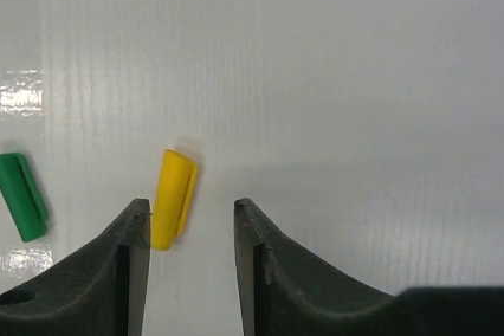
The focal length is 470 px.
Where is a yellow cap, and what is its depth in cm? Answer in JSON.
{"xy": [173, 198], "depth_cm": 18.8}
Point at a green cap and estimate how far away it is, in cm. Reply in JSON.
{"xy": [18, 195], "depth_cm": 20.0}
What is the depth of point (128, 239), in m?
0.106
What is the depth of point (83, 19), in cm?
19.1
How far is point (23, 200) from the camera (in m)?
0.201
